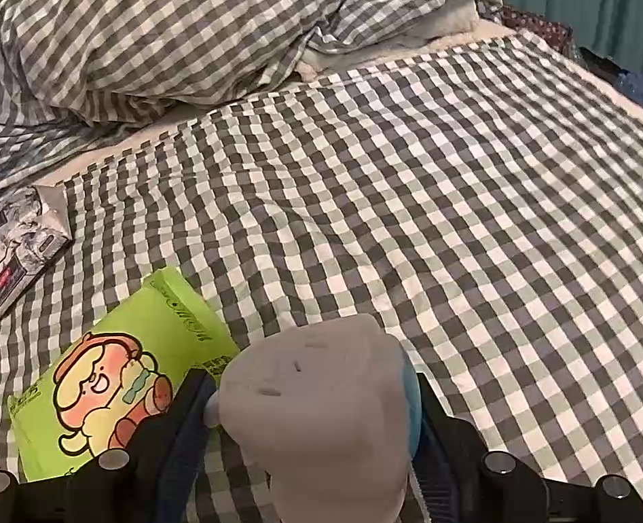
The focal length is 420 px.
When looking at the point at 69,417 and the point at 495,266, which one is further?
the point at 495,266

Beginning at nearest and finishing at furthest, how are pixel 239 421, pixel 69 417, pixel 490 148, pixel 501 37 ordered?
1. pixel 239 421
2. pixel 69 417
3. pixel 490 148
4. pixel 501 37

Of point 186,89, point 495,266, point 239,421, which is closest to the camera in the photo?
point 239,421

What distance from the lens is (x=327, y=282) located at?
0.23m

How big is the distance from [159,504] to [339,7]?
0.42m

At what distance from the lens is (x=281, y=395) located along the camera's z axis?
0.269ft

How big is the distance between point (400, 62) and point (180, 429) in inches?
14.60

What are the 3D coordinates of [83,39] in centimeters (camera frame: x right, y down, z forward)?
(-18.7, -17.8, 26.0)

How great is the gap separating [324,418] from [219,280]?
0.17 metres

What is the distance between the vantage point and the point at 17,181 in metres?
0.36

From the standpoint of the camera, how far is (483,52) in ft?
1.12

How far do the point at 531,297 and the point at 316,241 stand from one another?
129mm

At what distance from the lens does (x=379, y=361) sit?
0.295 ft

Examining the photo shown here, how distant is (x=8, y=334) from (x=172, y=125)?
244 mm

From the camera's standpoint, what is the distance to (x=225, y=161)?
0.30m

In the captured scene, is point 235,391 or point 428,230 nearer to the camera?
point 235,391

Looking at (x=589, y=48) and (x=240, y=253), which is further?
(x=589, y=48)

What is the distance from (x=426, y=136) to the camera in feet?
0.96

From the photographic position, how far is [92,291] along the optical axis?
0.25 m

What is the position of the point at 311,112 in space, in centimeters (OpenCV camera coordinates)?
(-0.8, -12.3, 33.0)

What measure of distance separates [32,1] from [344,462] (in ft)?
1.26

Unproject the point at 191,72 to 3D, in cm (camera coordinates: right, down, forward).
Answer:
(-10.6, -15.7, 30.9)

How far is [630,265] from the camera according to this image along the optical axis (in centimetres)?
20.1
